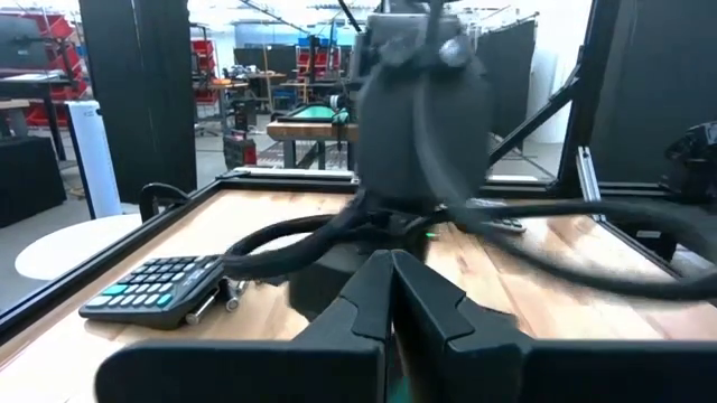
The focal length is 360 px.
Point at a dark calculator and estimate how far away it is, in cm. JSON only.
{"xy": [170, 286], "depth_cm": 38.0}
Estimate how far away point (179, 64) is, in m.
2.811
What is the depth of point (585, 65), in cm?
64.8
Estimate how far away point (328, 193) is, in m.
0.771
